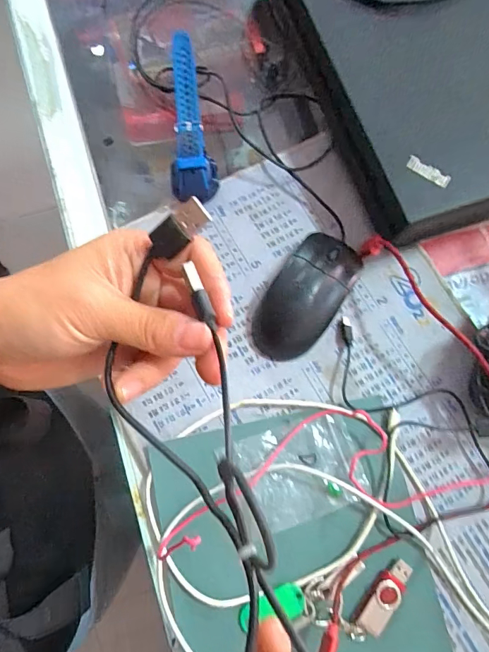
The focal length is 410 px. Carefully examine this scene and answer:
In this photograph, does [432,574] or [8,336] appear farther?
[432,574]

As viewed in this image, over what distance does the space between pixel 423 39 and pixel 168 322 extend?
0.38 metres

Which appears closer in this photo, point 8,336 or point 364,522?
point 8,336

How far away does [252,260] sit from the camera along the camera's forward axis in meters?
0.35

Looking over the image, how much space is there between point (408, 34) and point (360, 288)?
0.23 meters

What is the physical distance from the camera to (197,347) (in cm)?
16.5

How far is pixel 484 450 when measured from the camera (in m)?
0.32

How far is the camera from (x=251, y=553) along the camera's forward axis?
0.12 m

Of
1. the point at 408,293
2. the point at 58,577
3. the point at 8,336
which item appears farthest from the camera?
the point at 408,293

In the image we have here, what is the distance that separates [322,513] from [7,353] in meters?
0.24

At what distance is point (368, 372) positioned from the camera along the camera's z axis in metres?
0.33

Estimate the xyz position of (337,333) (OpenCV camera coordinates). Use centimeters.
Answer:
(7.8, 0.6, 33.7)

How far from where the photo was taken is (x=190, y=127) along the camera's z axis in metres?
0.36

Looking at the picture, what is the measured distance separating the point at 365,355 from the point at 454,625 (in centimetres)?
20.5

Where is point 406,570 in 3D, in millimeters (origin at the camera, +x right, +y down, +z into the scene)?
(115, 175, 282)

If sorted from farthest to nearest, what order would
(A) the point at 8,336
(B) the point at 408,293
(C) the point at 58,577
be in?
(B) the point at 408,293 → (C) the point at 58,577 → (A) the point at 8,336

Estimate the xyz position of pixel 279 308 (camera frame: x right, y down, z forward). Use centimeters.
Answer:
(2.7, -1.4, 32.1)

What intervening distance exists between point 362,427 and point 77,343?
0.760 feet

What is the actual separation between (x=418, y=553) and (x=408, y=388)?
0.12 meters

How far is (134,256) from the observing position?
181mm

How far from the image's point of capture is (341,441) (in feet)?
1.01

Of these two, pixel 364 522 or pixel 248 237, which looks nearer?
pixel 364 522

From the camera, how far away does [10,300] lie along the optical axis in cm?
16.1
